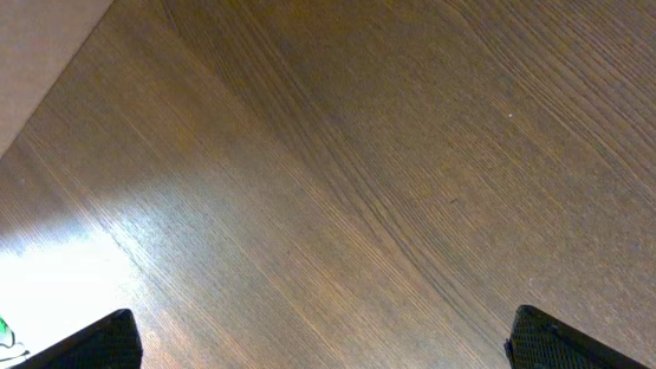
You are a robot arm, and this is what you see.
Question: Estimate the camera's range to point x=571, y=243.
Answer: 30.1 cm

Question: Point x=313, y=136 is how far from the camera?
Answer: 34.3 cm

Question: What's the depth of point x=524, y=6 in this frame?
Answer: 30.0 cm

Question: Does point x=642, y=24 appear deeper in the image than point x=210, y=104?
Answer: no

